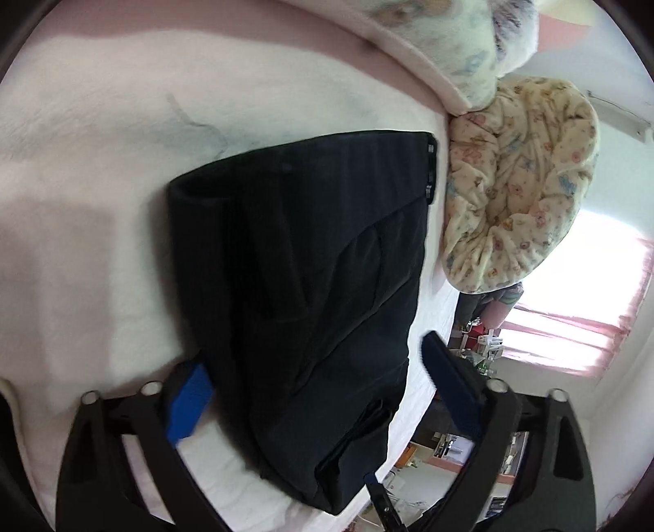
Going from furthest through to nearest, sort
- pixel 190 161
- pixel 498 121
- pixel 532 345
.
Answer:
pixel 532 345 > pixel 498 121 > pixel 190 161

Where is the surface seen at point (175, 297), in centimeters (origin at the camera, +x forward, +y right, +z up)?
(8.1, -5.5, -1.1)

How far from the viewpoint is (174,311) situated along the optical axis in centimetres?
8.1

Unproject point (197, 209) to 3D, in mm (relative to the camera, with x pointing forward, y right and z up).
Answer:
(66, -38, 17)

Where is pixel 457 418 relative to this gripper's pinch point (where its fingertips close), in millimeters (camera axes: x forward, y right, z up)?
(-63, 46, -18)

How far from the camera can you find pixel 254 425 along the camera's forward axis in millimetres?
116

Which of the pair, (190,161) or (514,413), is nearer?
(514,413)

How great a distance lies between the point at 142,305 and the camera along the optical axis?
0.227 ft

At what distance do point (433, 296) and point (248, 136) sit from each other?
1.515 ft

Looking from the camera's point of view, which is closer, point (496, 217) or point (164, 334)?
point (164, 334)

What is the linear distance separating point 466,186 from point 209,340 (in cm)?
41.0

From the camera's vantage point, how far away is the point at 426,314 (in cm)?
43.7

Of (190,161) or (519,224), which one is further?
(519,224)

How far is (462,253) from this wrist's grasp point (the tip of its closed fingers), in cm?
35.4

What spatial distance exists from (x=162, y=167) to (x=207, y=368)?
7.8 centimetres

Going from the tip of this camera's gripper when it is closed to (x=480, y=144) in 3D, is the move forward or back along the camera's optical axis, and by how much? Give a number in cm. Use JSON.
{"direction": "forward", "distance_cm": 17.9}

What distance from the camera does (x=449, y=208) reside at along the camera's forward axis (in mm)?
379

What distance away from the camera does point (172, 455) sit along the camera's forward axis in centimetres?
4.1

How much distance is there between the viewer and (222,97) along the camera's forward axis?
7.2cm

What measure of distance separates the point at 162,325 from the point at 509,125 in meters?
0.455

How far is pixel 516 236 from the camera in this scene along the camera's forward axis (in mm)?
344

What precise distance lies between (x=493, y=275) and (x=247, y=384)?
434 mm

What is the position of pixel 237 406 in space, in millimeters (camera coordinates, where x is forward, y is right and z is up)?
(106, -44, -69)

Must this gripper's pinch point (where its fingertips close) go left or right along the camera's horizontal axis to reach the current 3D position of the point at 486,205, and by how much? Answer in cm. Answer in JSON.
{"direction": "right", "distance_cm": 27.0}

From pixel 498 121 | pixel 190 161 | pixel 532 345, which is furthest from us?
pixel 532 345

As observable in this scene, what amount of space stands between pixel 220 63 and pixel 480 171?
39.5cm

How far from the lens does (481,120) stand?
276 mm
